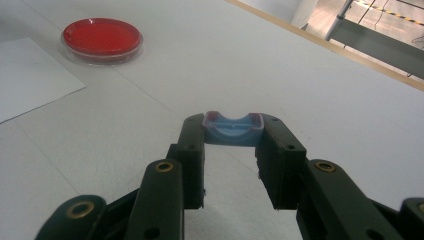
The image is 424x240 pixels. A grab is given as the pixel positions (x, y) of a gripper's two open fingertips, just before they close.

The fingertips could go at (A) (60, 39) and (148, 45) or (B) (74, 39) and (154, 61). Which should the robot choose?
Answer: A

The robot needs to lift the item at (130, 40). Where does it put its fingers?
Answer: [[57, 46], [147, 44]]

